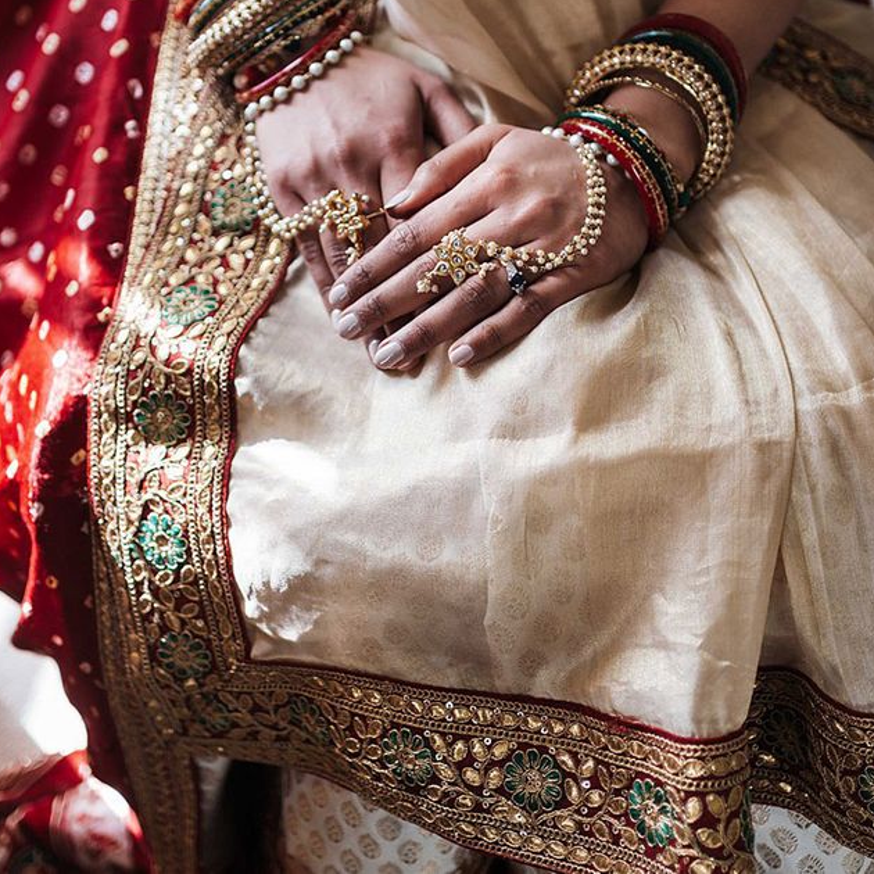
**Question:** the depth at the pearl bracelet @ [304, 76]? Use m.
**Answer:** 0.781

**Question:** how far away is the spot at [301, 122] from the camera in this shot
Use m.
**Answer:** 0.768

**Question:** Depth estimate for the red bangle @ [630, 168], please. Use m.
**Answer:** 0.736

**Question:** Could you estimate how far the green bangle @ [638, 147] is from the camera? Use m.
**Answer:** 0.738

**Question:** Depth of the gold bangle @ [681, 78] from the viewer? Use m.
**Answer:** 0.760

